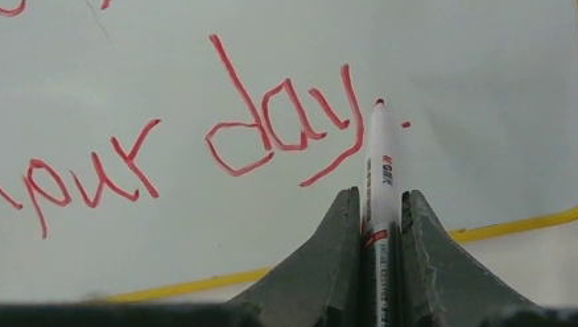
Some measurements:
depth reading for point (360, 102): 23.3 centimetres
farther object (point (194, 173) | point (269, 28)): point (194, 173)
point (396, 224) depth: 12.7 centimetres
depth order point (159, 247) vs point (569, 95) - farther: point (159, 247)
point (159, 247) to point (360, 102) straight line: 12.7 centimetres
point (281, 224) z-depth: 27.0 centimetres
